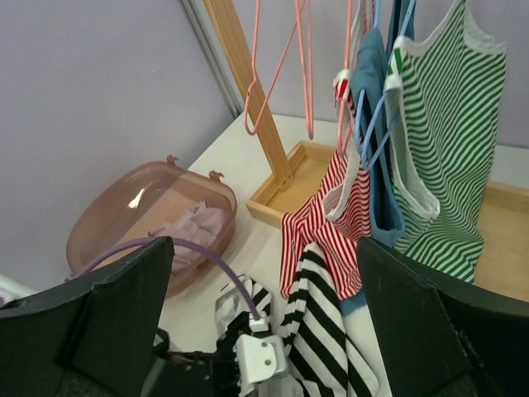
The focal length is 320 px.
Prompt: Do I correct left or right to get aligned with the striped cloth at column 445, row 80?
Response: Right.

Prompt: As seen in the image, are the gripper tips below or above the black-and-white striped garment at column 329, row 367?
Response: Above.

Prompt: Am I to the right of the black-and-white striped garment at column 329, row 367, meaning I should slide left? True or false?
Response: False.

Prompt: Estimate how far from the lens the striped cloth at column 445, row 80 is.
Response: 0.405 meters.

